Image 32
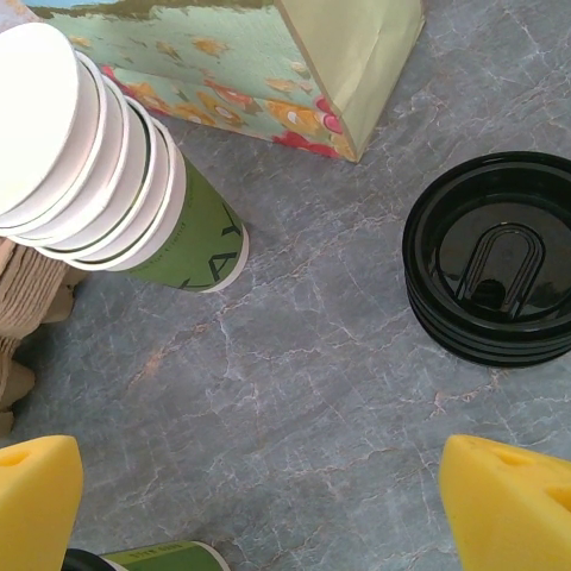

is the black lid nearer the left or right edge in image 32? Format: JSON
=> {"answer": "right"}
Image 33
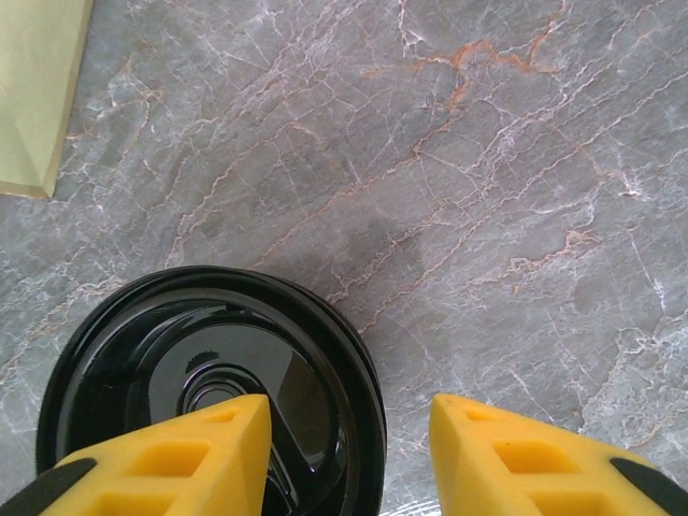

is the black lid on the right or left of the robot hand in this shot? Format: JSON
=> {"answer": "left"}
